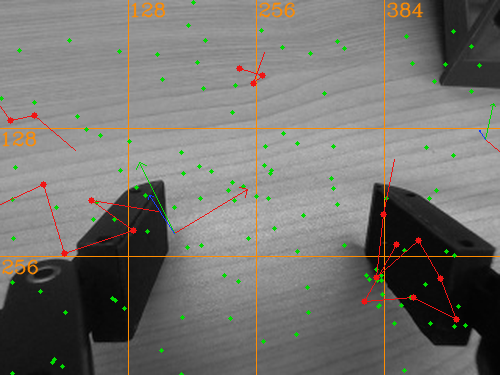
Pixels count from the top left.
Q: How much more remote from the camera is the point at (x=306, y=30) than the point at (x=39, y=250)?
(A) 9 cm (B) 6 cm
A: B
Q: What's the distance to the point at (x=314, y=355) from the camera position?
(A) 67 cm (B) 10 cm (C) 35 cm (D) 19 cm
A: B
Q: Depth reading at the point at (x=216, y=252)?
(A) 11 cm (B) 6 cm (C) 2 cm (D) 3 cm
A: A
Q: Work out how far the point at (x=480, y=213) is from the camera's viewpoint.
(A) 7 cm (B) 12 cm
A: B
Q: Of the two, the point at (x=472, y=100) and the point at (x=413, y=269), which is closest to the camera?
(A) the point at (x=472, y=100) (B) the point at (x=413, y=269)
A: B
